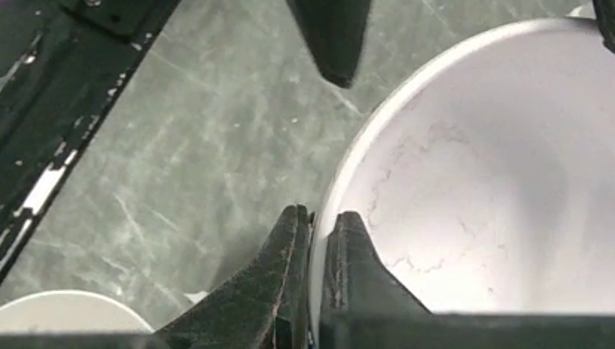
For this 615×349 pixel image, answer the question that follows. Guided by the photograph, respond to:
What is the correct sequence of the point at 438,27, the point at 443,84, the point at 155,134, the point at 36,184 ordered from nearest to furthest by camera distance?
the point at 443,84
the point at 36,184
the point at 155,134
the point at 438,27

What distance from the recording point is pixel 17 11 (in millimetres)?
452

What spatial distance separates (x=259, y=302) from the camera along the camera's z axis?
9.1cm

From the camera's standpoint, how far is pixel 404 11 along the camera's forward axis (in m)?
0.55

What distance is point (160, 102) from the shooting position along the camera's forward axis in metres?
0.47

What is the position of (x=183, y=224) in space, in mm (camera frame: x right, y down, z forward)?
(-83, 33, 448)

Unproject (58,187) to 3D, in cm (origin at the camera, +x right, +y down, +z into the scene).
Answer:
(-16.1, 0.8, 43.1)

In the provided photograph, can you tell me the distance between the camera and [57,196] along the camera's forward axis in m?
0.43

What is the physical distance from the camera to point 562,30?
13.1 centimetres

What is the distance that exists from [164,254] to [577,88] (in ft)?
1.10

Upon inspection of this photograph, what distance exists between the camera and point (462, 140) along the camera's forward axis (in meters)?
0.17

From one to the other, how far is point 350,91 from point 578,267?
35.1cm

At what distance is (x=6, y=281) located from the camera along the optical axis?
0.41 meters

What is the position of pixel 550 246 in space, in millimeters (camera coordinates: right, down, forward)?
(70, 21, 182)

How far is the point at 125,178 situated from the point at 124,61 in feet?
0.28

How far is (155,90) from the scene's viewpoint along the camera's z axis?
47.0cm

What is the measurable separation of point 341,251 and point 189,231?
0.35m

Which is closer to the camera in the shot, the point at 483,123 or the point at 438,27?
the point at 483,123

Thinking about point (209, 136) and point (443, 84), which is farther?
point (209, 136)

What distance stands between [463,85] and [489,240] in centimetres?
5.1

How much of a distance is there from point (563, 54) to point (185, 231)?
341mm

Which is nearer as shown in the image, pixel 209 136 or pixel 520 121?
pixel 520 121

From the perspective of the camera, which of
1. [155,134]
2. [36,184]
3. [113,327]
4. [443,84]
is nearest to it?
[443,84]
